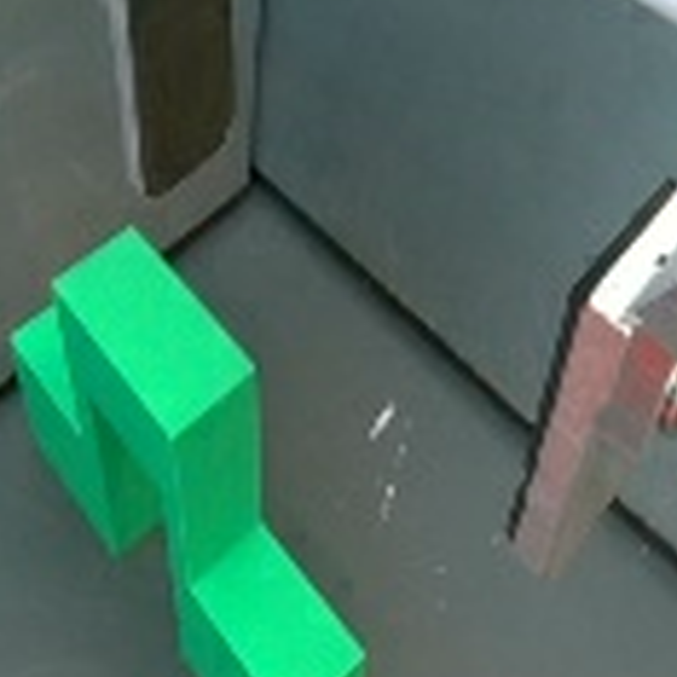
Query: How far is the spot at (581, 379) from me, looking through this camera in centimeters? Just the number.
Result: 11.9
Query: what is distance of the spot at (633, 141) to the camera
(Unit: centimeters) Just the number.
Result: 33.6
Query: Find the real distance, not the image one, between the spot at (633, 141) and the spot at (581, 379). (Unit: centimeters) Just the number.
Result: 23.5
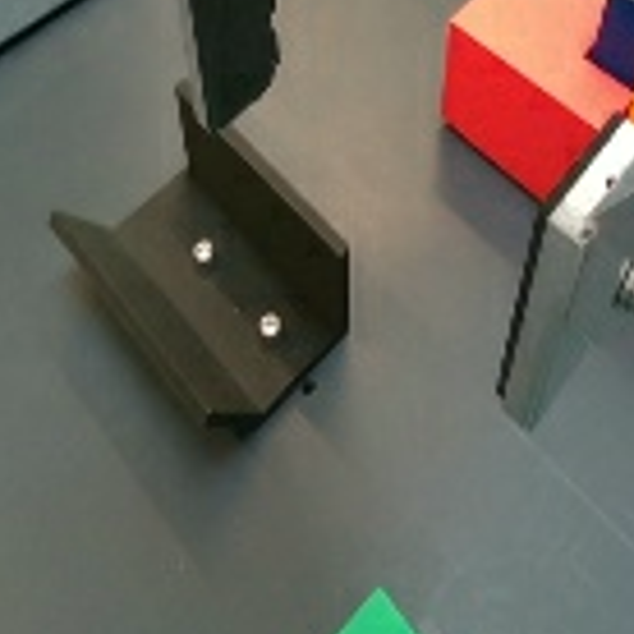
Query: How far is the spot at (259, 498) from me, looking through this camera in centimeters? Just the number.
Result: 31.9
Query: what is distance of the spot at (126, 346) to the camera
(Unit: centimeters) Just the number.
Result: 35.9
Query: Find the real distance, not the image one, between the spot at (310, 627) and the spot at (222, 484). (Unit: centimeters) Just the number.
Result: 6.4
